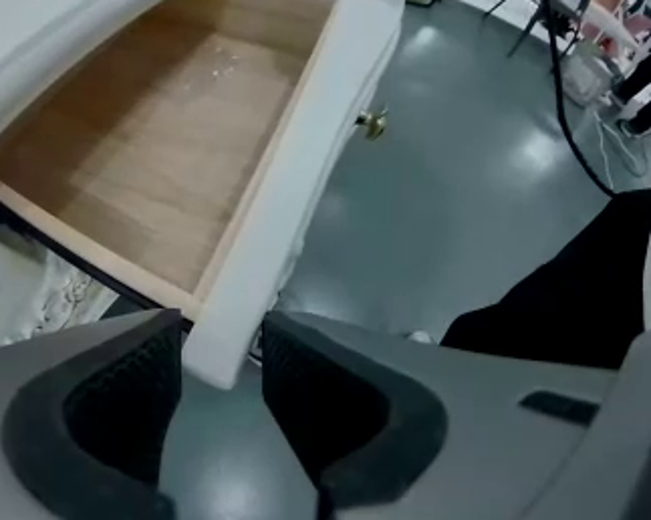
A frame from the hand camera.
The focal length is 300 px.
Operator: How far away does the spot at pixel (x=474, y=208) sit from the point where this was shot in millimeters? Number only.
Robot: 1168
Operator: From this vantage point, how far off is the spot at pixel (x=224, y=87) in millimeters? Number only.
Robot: 254
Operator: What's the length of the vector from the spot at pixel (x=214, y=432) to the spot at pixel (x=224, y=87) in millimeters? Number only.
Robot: 777
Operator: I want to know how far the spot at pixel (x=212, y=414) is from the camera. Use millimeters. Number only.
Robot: 725
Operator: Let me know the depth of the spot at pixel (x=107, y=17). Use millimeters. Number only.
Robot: 102
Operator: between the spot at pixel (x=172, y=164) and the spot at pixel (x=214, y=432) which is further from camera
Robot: spot at pixel (x=214, y=432)
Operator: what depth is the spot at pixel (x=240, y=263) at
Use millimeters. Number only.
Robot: 115
